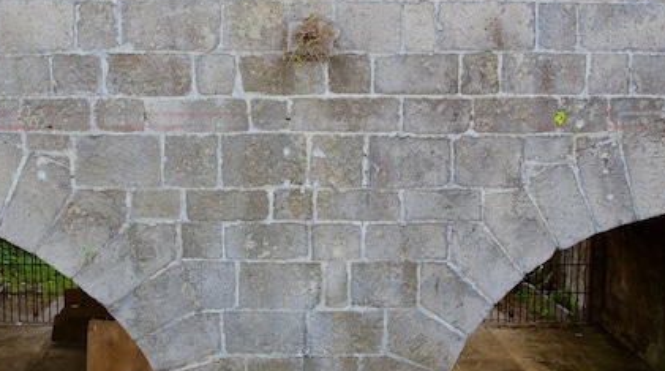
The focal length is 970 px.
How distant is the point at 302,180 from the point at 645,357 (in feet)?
27.1

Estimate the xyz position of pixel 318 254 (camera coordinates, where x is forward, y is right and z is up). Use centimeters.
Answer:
(535, -8, -39)

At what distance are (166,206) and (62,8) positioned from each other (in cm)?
119

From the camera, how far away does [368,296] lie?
5394 mm

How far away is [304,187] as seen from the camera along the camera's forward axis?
532 centimetres

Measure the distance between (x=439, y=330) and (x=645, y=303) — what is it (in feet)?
24.7

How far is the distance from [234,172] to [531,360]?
7936 millimetres

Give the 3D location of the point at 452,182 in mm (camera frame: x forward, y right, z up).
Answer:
(5379, 654, 13)

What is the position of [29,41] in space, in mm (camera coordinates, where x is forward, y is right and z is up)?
(5135, -1631, 770)

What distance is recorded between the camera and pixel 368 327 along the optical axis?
540 centimetres

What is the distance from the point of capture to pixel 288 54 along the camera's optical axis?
5242 millimetres

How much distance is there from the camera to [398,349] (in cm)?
542

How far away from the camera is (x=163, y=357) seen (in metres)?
5.34

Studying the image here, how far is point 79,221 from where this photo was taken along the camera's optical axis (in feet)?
17.1

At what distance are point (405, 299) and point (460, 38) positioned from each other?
57.5 inches

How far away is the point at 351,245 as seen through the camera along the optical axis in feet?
17.6

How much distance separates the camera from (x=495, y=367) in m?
11.9

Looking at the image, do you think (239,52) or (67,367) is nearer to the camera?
(239,52)

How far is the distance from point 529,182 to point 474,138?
0.39 metres
